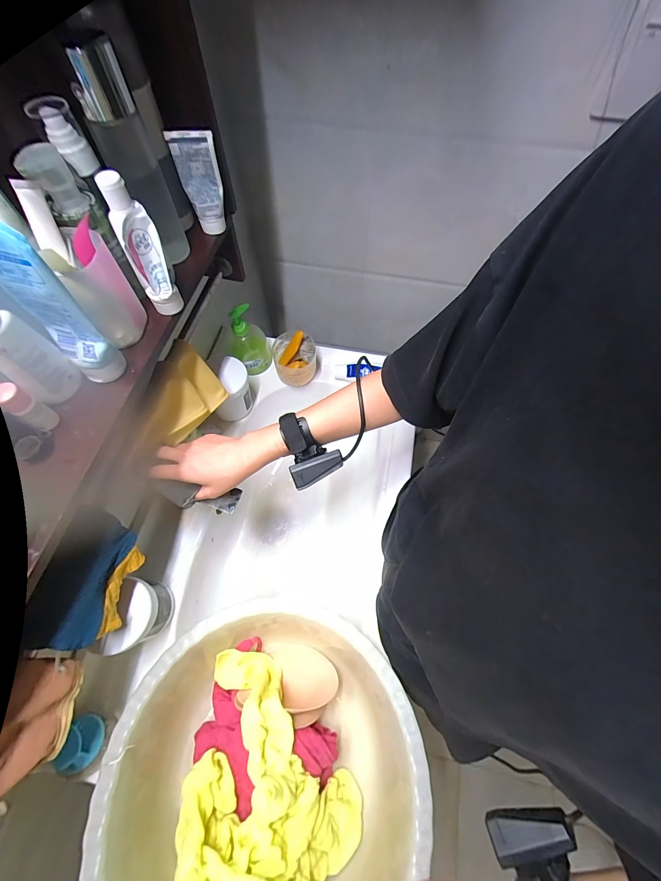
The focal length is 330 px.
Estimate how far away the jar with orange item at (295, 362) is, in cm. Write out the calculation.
Endpoints: (297, 331), (297, 387)
Physical size ~ 11.9 cm
Size in pixels = 387 - 331 = 56 px
Depth = focal length * physical size / size in pixels = 330 * 11.9 / 56 = 70.1 cm
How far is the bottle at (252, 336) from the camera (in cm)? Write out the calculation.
Endpoints: (230, 311), (263, 373)
Physical size ~ 14.5 cm
Size in pixels = sqrt((263 - 230)**2 + (373 - 311)**2) = 70 px
Depth = focal length * physical size / size in pixels = 330 * 14.5 / 70 = 68.4 cm
